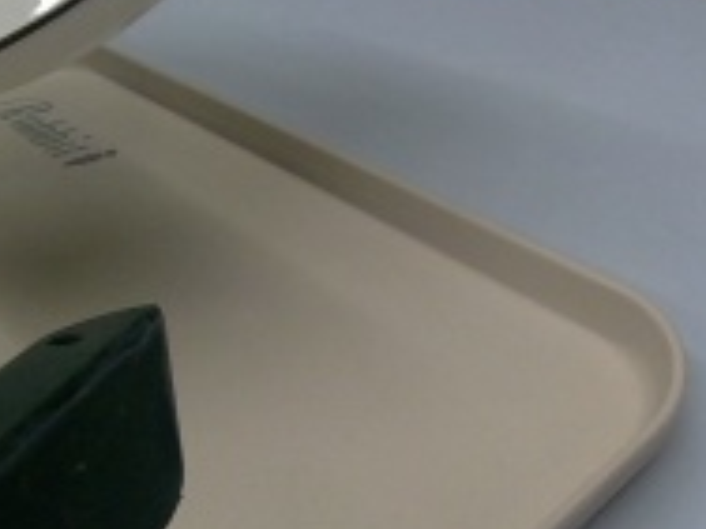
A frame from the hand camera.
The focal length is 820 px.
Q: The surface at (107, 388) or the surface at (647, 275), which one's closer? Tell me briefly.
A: The surface at (107, 388), it seems.
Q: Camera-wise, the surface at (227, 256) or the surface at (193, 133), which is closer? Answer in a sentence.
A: The surface at (227, 256) is the nearer one.
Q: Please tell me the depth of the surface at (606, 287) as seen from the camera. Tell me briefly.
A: 192 millimetres, roughly.
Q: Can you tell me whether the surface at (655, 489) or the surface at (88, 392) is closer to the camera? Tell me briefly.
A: The surface at (88, 392), it seems.
